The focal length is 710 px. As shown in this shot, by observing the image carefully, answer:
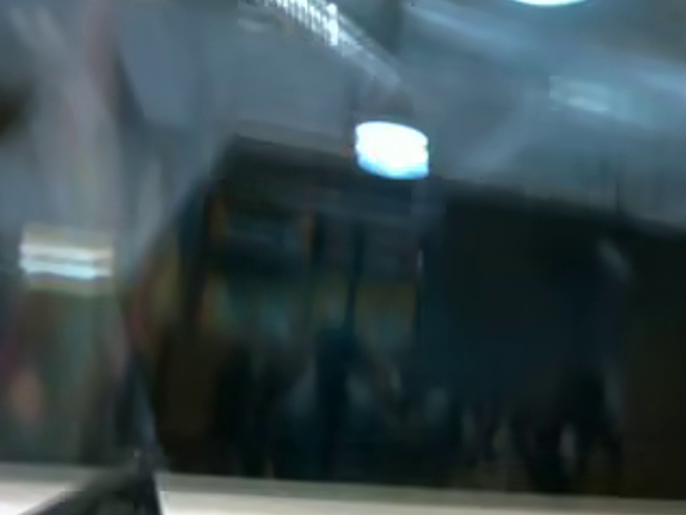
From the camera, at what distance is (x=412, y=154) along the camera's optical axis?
1.014 m

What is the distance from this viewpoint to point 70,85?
0.938 m

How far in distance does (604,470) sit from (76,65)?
89.3 centimetres

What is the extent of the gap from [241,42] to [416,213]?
13.00 inches

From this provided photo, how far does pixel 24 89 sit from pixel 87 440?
42.2cm

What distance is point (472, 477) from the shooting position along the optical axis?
94.8 cm

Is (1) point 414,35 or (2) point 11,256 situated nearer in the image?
(2) point 11,256

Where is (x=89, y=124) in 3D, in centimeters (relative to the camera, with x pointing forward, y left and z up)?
(93.6, 30.1, 16.3)

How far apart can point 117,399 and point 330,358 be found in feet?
0.829

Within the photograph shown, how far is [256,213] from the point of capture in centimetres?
95.9

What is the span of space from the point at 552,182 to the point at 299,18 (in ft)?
1.423

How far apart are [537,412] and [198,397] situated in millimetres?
458

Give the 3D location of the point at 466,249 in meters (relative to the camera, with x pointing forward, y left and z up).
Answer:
(1.000, -0.180, 0.011)

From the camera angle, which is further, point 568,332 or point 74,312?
point 568,332

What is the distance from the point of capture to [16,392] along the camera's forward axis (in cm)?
87.7

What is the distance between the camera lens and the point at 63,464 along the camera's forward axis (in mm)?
870

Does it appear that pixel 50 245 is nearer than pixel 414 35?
Yes

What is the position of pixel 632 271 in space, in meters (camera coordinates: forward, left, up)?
(1.035, -0.451, -0.022)

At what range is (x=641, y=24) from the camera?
0.964m

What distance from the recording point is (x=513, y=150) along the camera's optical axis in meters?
1.045

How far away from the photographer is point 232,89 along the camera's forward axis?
0.981 meters
